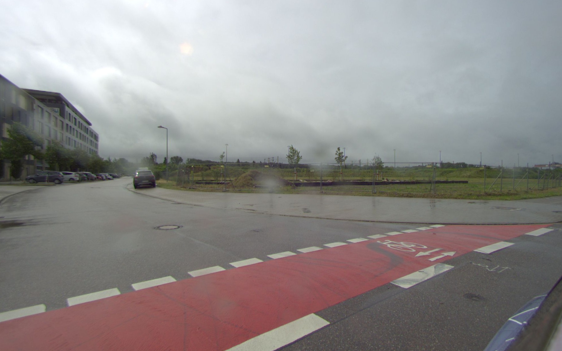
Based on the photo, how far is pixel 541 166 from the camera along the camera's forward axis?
27.3m

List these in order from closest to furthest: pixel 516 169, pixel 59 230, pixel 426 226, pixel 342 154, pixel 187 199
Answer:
pixel 59 230
pixel 426 226
pixel 187 199
pixel 516 169
pixel 342 154

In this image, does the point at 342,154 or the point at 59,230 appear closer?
the point at 59,230

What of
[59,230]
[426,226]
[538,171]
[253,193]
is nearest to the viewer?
[59,230]

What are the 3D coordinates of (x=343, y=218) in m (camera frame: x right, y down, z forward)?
(2.06, 1.35, 9.92)

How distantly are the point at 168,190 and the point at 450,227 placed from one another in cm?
2026

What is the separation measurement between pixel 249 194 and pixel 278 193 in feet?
6.21

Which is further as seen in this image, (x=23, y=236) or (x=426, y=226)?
(x=426, y=226)

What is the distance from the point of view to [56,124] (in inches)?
3008

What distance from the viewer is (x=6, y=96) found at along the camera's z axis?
48.5 metres

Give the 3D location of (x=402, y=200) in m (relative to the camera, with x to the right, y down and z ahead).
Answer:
(6.13, 1.22, 15.30)

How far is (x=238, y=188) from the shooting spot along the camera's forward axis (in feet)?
76.9

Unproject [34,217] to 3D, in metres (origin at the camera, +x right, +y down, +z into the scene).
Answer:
(-8.34, 1.37, 10.04)

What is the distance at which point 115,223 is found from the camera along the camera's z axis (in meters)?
8.25

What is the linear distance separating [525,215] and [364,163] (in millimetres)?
10040

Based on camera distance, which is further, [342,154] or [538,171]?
[342,154]

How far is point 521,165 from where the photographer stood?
77.5 ft

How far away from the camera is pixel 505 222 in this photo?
8.96m

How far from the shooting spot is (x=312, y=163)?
20.3m

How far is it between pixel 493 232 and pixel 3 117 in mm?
64639

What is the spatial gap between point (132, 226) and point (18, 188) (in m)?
23.8

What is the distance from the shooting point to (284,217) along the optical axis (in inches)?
394

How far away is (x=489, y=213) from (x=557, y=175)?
33.7m
